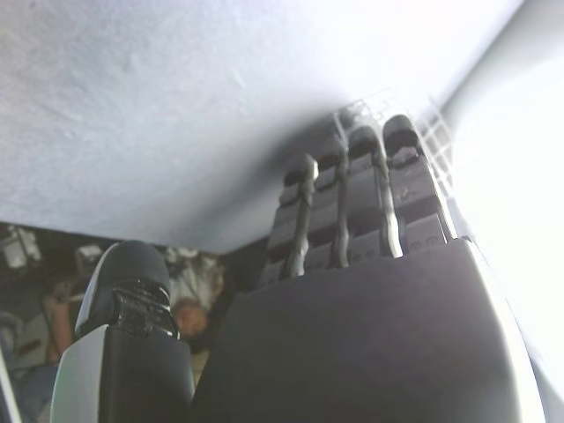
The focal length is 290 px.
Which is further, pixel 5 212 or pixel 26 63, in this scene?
pixel 5 212

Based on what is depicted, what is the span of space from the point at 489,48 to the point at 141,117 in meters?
0.449

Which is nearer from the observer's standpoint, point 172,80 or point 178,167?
point 172,80

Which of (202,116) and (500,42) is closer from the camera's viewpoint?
(202,116)

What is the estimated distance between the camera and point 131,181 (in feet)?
1.029

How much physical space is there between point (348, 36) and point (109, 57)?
0.184 meters

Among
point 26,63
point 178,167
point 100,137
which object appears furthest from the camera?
point 178,167

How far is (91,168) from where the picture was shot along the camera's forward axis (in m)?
0.263

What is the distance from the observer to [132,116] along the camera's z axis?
8.90 inches

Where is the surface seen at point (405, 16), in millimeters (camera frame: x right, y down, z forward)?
(93, -187, 257)

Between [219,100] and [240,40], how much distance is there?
0.060m

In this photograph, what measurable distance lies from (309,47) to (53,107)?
0.192 m

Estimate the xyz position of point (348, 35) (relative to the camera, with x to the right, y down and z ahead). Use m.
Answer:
(0.040, -0.162, 0.248)

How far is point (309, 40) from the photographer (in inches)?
9.17

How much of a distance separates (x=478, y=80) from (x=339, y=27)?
1.074 feet

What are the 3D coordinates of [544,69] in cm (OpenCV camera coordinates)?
(31.3, -20.1, 36.6)

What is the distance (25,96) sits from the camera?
0.172m

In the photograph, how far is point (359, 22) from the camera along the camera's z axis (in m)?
0.240

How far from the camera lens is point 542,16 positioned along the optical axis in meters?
0.328

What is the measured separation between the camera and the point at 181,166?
1.075 ft

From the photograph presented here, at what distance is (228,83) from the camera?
0.238 metres

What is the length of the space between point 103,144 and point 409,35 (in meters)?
0.301

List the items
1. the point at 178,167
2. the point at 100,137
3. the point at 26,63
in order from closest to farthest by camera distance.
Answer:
the point at 26,63 → the point at 100,137 → the point at 178,167
